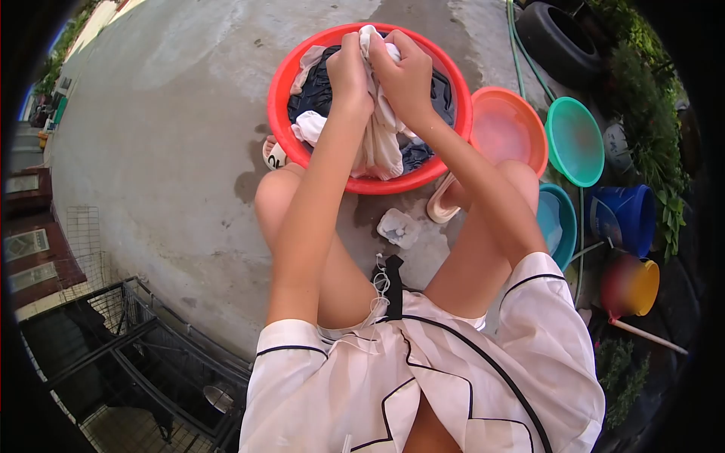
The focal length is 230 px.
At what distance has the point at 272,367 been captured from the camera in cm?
17.9

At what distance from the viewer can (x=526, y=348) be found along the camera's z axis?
0.158 meters

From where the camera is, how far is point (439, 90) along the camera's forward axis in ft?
1.915

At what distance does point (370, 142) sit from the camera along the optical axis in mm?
390

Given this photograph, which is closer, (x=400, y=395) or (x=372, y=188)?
(x=400, y=395)

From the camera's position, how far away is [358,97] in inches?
8.48

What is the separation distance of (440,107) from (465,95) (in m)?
0.095

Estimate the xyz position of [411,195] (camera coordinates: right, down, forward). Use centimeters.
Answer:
(17.7, -9.4, 75.8)

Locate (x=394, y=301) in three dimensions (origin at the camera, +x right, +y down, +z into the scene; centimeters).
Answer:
(7.7, 16.1, 46.2)

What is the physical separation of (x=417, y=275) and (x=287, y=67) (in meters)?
0.789

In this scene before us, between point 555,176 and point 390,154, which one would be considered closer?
point 390,154

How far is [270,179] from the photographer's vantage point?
298mm

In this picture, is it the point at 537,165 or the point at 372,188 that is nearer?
the point at 372,188

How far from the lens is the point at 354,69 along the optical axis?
0.205m

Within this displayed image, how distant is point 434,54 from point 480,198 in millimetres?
612

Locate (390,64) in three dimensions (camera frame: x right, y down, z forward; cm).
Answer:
(3.4, -16.3, 19.5)

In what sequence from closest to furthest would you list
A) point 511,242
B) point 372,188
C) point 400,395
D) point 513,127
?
1. point 400,395
2. point 511,242
3. point 372,188
4. point 513,127

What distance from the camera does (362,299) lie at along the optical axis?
0.416 m

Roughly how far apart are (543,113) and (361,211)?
98.3 cm

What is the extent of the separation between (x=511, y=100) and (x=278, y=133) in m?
0.814

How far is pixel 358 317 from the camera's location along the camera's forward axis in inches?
15.59

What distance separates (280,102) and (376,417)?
2.346ft

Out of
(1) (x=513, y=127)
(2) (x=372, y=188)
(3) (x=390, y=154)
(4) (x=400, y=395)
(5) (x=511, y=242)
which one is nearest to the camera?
(4) (x=400, y=395)
